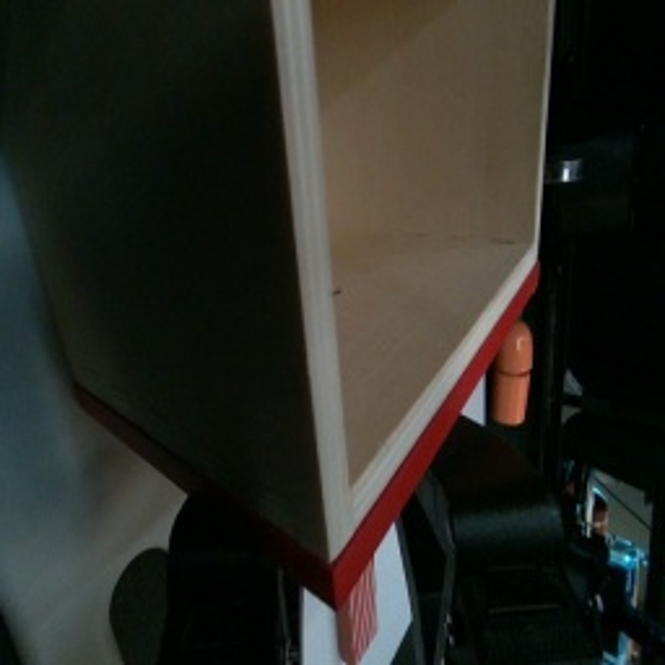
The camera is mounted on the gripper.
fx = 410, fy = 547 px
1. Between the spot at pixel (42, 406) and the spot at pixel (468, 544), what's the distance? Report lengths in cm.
11.7 cm
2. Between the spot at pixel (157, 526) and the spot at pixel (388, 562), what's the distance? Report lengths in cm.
17.5 cm
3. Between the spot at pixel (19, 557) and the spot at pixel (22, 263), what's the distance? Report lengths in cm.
6.3 cm
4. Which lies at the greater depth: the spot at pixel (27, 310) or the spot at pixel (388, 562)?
the spot at pixel (388, 562)
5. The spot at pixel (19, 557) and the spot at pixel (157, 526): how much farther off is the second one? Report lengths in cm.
3.2 cm
